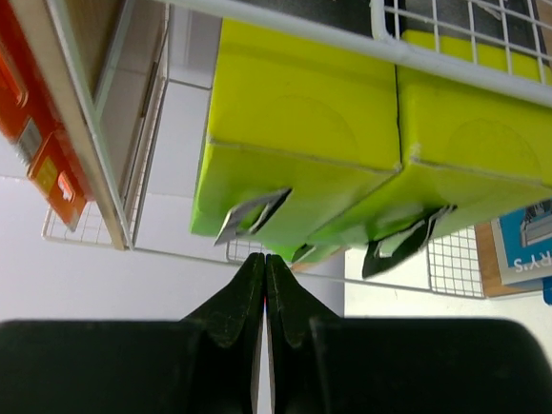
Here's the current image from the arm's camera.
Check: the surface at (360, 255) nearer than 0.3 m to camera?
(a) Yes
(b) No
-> (b)
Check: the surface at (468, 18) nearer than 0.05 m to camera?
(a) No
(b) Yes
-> (a)
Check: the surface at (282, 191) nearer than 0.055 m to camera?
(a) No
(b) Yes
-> (a)
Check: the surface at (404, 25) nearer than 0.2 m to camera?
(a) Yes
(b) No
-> (a)
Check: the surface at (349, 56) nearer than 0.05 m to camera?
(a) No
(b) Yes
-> (a)
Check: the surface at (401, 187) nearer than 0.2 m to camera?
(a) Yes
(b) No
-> (a)
